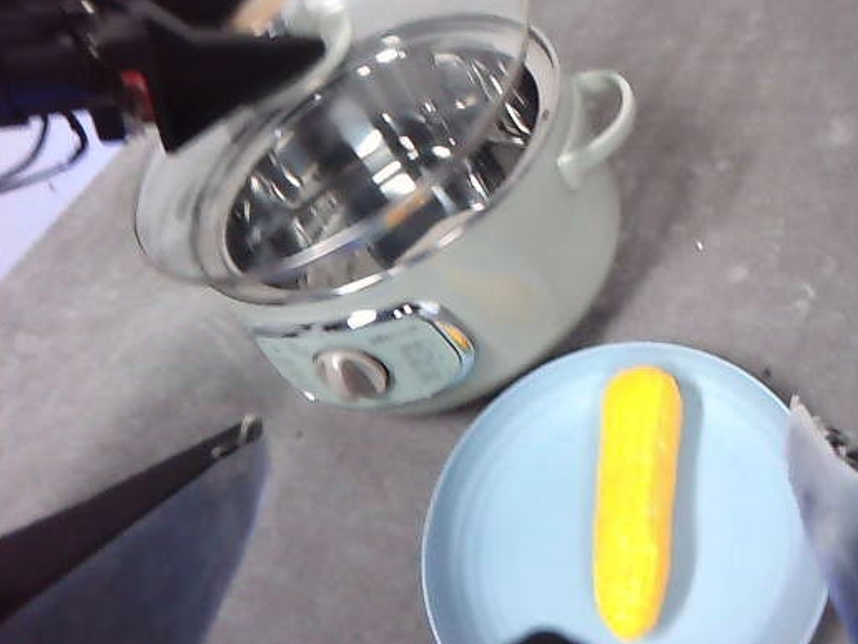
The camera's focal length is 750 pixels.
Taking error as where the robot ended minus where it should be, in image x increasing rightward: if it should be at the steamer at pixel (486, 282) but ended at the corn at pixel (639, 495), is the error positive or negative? Positive.
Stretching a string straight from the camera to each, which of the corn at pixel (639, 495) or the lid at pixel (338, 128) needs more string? The lid.
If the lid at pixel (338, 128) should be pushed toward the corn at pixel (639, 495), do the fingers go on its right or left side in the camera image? Left.
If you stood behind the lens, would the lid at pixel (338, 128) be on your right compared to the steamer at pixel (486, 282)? No.
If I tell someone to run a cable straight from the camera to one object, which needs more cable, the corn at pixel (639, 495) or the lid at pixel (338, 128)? The lid.
